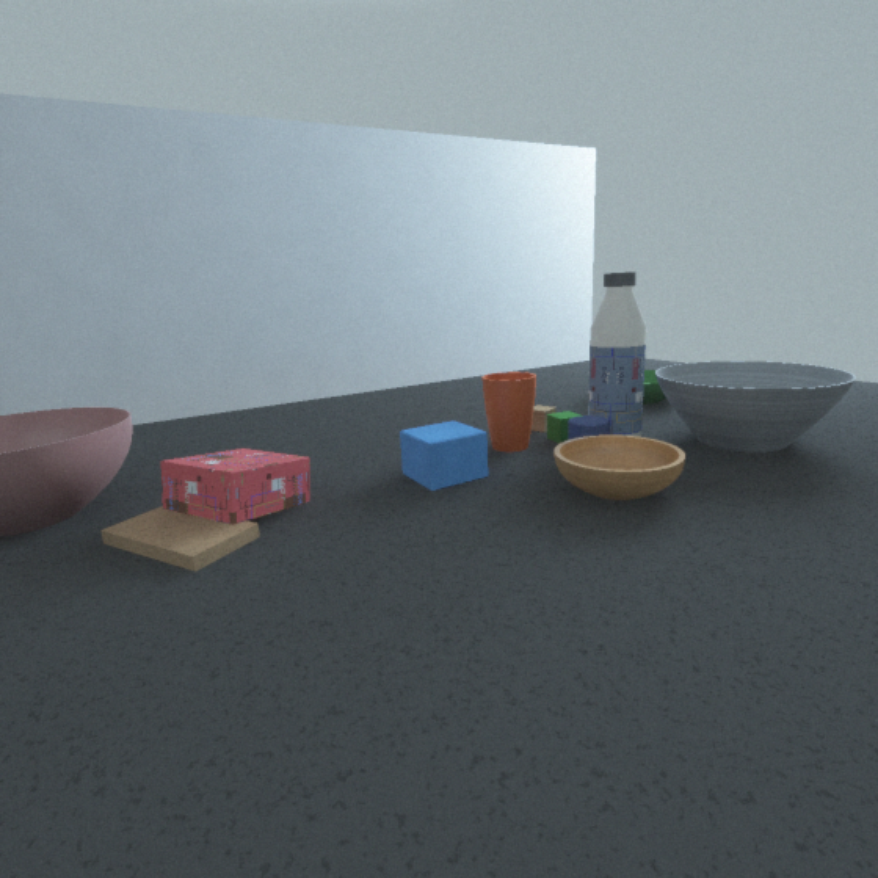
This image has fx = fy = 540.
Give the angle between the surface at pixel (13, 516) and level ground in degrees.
roughly 45°
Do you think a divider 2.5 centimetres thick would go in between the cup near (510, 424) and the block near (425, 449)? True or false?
true
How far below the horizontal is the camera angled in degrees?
roughly 15°
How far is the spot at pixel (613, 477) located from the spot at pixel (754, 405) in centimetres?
roughly 18.0 centimetres
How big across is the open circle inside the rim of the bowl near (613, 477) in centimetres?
roughly 9.2 centimetres
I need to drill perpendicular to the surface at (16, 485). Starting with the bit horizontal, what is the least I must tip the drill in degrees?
roughly 21°
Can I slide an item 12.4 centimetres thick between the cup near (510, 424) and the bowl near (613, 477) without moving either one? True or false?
false
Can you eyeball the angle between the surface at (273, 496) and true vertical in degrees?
roughly 0°
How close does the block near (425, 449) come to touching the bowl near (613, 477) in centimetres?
roughly 6.1 centimetres
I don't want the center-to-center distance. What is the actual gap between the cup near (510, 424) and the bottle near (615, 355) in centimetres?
roughly 5.6 centimetres
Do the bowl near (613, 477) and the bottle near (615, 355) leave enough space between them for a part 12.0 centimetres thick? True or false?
false
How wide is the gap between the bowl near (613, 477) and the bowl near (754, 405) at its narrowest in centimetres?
roughly 7.6 centimetres
